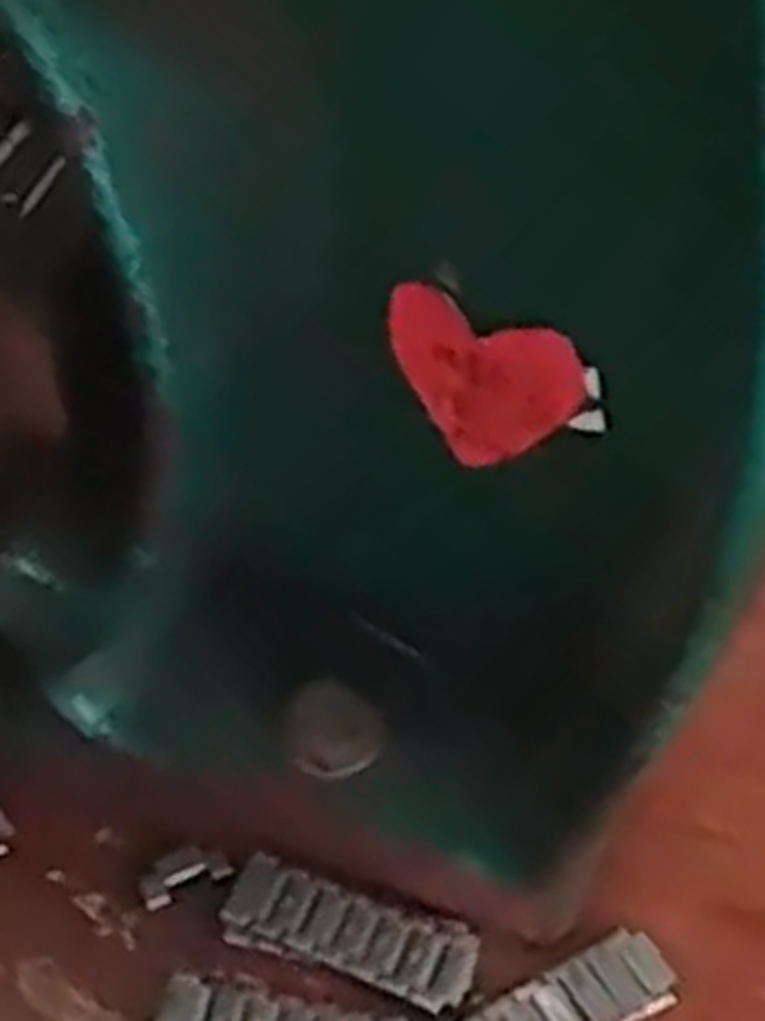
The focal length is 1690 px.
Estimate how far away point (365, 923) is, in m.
0.363
